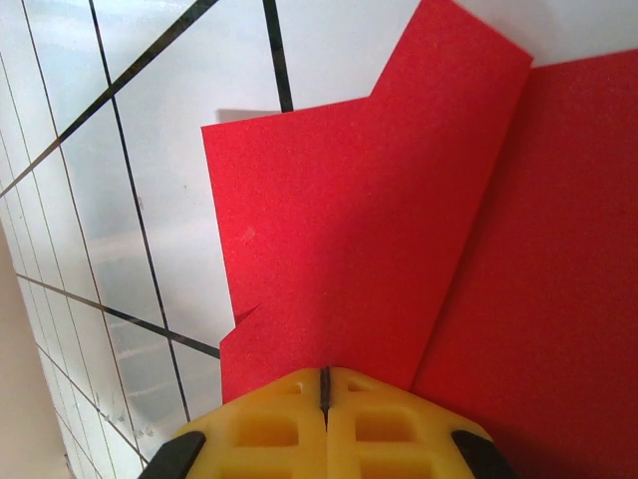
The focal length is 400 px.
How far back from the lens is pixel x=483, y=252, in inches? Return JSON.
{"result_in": 2.4}

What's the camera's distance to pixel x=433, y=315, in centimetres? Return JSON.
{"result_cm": 7.0}

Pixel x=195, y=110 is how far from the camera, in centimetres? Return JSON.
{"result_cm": 11.1}

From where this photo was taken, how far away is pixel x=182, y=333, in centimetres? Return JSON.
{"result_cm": 15.5}

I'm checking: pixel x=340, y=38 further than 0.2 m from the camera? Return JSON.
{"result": false}

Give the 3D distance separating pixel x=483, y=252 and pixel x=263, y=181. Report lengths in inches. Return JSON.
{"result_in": 2.1}

